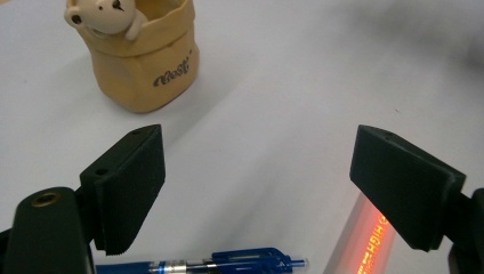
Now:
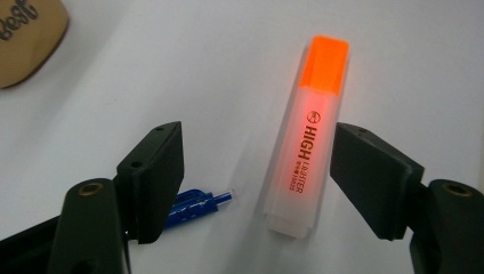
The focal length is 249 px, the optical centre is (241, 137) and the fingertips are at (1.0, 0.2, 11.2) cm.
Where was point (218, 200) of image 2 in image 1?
[293, 264]
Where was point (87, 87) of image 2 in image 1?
[199, 131]
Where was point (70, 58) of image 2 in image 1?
[190, 104]
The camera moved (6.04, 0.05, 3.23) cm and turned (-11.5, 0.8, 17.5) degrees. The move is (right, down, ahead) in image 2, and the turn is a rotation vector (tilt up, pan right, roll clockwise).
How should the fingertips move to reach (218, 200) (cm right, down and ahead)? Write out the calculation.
In image 1: (293, 264)
Lens distortion: small
Corrected for the turn = (293, 264) rotated by (11.5, -0.8, -17.5) degrees = (312, 188)
Parallax in x = 312 - 218 = 94 px
Pixels from centre = 312 - 241 = 71 px
Depth = (focal length · move right - pixels from centre · move ahead) / parallax = (249 · 6.04 - 71 · 3.23) / 94 = (1503.96 - 229.33) / 94 = 1274.63 / 94 = 13.6 cm
Right of the camera = (x - centre x) · depth / focal length = (218 - 241) · 13.6 / 249 = -1.3 cm
Down from the camera = (y - centre y) · depth / focal length = (200 - 137) · 13.6 / 249 = 3.4 cm
From the fingertips = (right, down, depth) - fingertips = (-1.3, 3.4, 13.6) - (1.0, 0.2, 11.2) = (-2.3, 3.2, 2.4) cm
Between the fingers? no
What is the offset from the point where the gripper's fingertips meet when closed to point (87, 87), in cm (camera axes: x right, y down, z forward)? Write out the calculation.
In image 1: (199, 131)
Lens distortion: small
Corrected for the turn = (199, 131) rotated by (11.5, -0.8, -17.5) degrees = (187, 95)
Parallax in x = 187 - 87 = 100 px
Pixels from centre = 187 - 241 = -54 px
Depth = (focal length · move right - pixels from centre · move ahead) / parallax = (249 · 6.04 - (-54) · 3.23) / 100 = (1503.96 - (-174.42)) / 100 = 1678.38 / 100 = 16.8 cm
Right of the camera ≈ -10.6 cm
Down from the camera ≈ -3.4 cm
From the fingertips = (right, down, depth) - fingertips = (-10.6, -3.4, 16.8) - (1.0, 0.2, 11.2) = (-11.6, -3.6, 5.6) cm
Between the fingers? no
